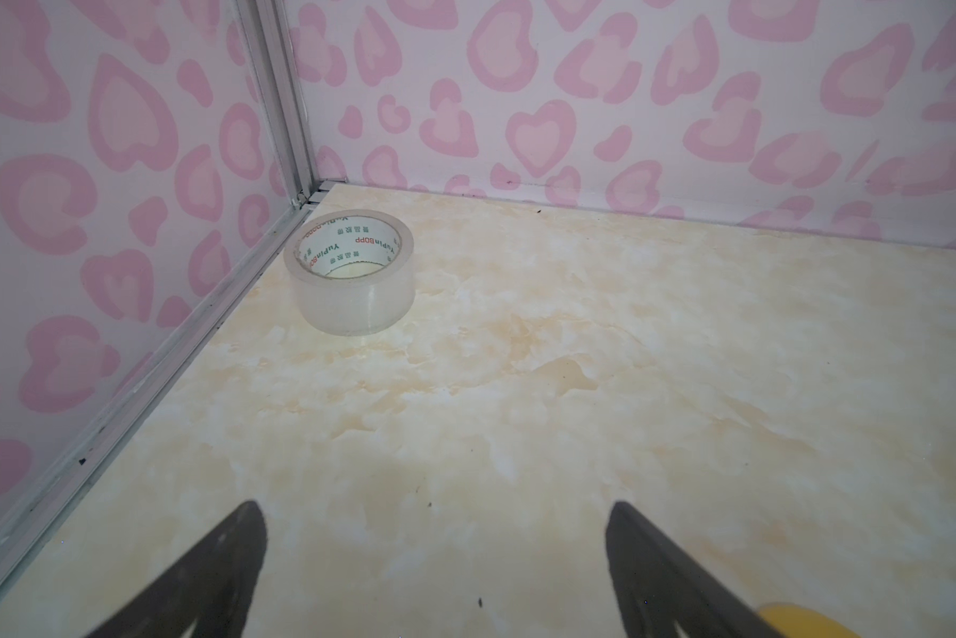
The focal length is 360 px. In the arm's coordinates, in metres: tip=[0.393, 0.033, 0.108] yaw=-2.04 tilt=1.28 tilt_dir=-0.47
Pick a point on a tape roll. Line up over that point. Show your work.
Tape roll: at (350, 250)
Where the gripper would land: (425, 609)
Offset right in the image ≈ -0.069 m
Offset up in the image ≈ 0.243 m
Image right, in the arm's axes = (cos(yaw), sin(yaw)) = (cos(-2.04), sin(-2.04)) = (-0.452, -0.892)
Image up, in the arm's axes = (-sin(yaw), cos(yaw)) = (0.892, -0.452)
Move = offset right × image right + offset up × image up = -0.069 × (-0.452, -0.892) + 0.243 × (0.892, -0.452) = (0.248, -0.048) m
New position = tip + move = (0.393, 0.033) + (0.248, -0.048) = (0.641, -0.015) m
Length of the move = √(0.248² + (-0.048)²) = 0.253 m
Lined up before the move (within 0.02 m)? 0.253 ≥ 0.02, so no
